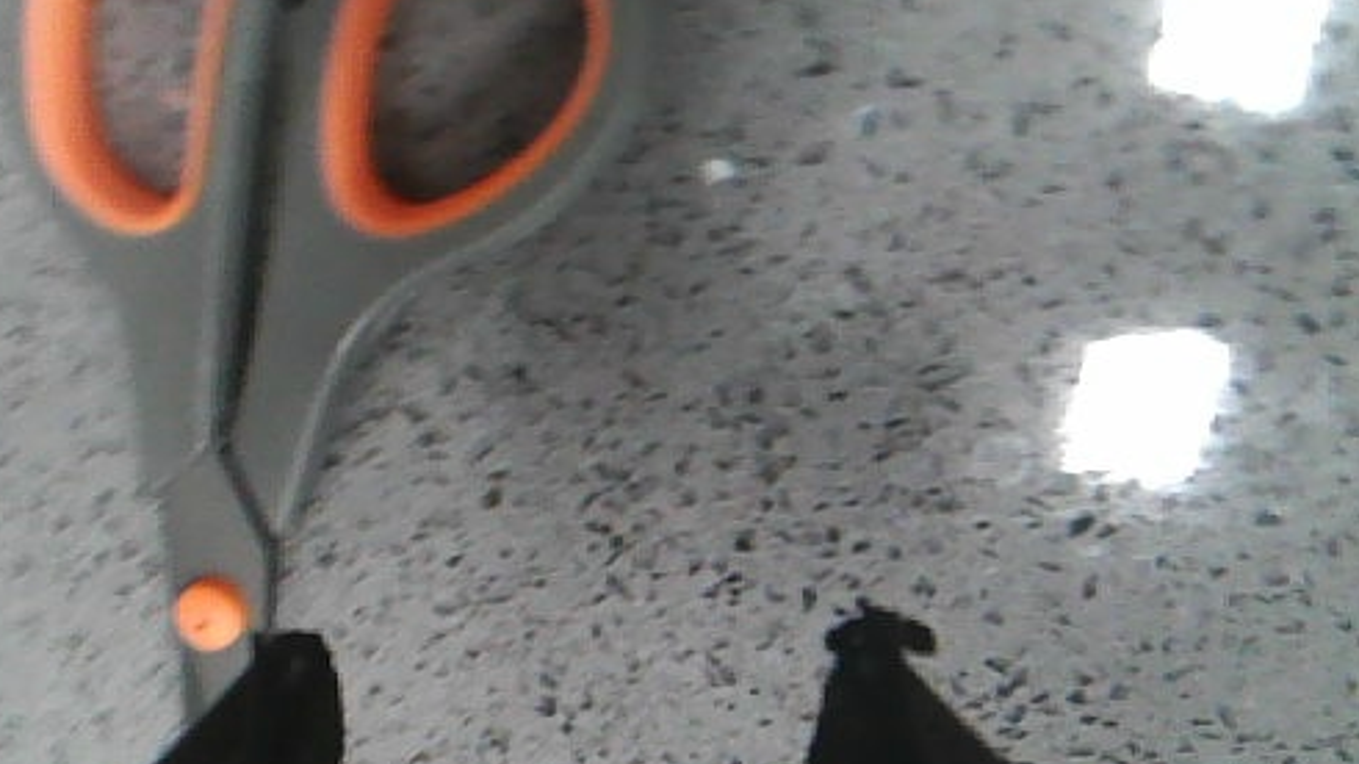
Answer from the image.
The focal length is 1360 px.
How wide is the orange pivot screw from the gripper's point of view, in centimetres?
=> 1 cm
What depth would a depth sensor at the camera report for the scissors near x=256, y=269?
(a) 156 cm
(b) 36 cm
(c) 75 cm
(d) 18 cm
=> d
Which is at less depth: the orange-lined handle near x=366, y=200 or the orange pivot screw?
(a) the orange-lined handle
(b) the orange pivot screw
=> a
